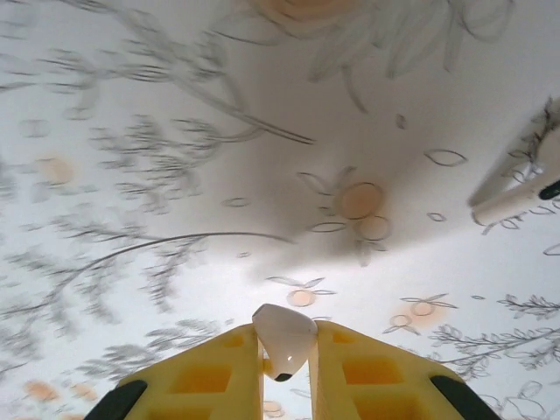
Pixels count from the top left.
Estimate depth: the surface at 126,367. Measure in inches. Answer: 6.2 in
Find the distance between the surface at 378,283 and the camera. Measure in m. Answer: 0.109 m
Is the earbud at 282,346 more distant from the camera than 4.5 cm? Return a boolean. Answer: True
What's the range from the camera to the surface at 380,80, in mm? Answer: 78 mm
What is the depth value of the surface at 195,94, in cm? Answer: 8.6 cm
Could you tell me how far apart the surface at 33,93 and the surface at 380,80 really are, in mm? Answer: 92 mm
